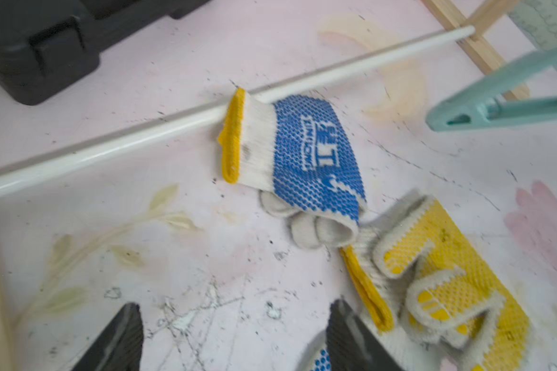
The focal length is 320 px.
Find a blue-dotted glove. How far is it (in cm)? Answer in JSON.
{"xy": [286, 150], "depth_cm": 27.6}
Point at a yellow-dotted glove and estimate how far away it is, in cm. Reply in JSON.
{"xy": [464, 310], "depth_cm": 21.6}
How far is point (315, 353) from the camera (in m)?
0.22
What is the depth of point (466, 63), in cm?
43.5
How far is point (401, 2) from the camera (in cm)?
46.4
